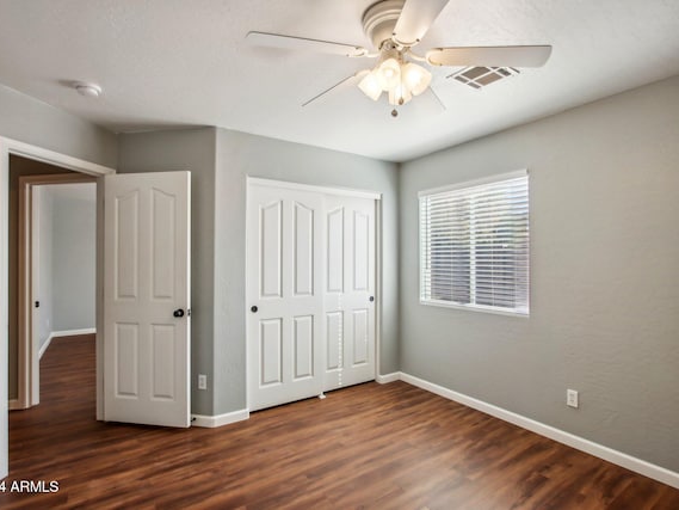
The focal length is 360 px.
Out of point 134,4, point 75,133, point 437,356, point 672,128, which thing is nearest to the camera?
point 134,4

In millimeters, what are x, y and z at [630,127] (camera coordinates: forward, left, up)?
(2264, -1899, 832)

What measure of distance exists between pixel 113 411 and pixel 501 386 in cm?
323

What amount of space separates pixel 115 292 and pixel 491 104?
3.24 m

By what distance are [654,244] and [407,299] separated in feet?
7.51

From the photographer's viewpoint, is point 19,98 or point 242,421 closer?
point 19,98

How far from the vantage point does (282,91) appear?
236 centimetres

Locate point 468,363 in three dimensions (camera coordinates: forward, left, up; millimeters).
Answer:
(3312, -1209, -1014)

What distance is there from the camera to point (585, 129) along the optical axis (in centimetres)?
248

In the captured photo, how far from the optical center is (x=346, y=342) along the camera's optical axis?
3848 mm

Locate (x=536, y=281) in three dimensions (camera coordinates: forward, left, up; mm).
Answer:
(2790, -1567, -208)

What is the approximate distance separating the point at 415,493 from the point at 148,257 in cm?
258

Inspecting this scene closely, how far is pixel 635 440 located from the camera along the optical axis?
2.23 metres

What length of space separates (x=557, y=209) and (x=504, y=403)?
1665 mm

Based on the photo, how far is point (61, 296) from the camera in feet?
21.5

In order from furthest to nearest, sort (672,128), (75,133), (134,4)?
(75,133), (672,128), (134,4)

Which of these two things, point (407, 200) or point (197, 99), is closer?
point (197, 99)

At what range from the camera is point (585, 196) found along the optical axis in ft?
8.17

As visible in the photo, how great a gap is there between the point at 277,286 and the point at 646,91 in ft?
10.2

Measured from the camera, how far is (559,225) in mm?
2642

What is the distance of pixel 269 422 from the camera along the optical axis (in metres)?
3.07

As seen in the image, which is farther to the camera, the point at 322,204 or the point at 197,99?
the point at 322,204

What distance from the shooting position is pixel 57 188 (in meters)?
5.82
